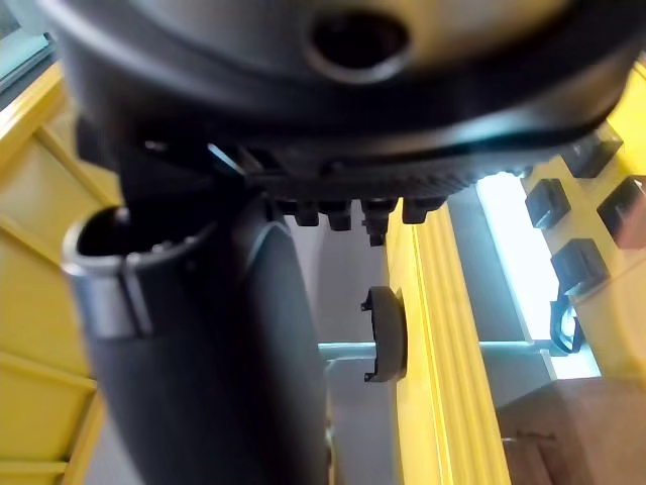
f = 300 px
How far is the spot at (440, 393) away from the spot at (190, 398) (inches)?
about 9.6 inches
How far from the camera would you say the spot at (458, 20) is (inches)?
about 1.6 inches
The spot at (216, 130) vs the spot at (440, 393): is the first one farther from the camera? Answer yes or no.
no
Measure the straight-line distance from the spot at (478, 378) to the spot at (305, 84). Use inches.
about 11.2 inches
Where along the depth axis is the spot at (464, 334), counting from the camera (inches)?
about 10.7 inches
does the spot at (305, 84) sit closer to the lens than the spot at (478, 378) does
Answer yes or no.
yes
